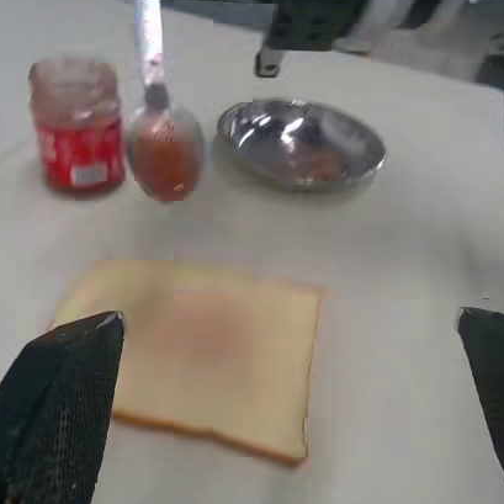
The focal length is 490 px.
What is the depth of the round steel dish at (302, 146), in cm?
39.1
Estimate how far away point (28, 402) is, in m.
0.063
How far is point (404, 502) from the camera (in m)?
0.209
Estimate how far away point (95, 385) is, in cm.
8.3
